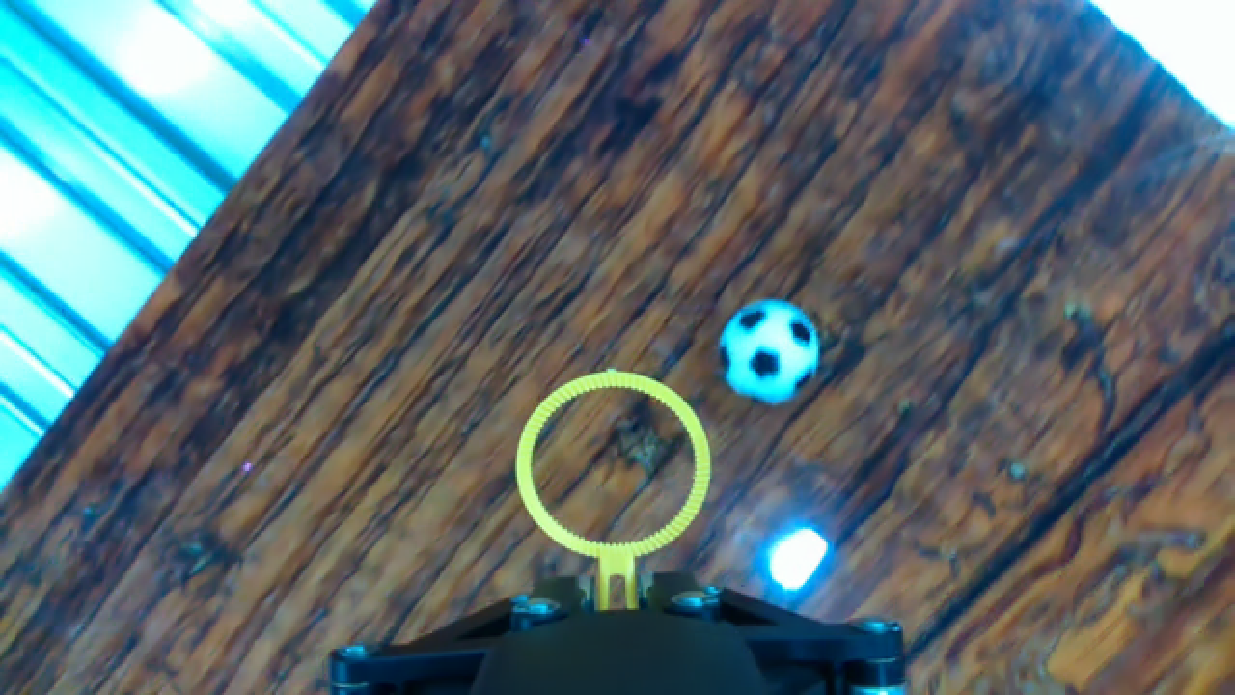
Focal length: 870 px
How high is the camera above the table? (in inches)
13.1

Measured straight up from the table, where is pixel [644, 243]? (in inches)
0.0

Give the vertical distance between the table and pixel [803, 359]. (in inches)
1.3

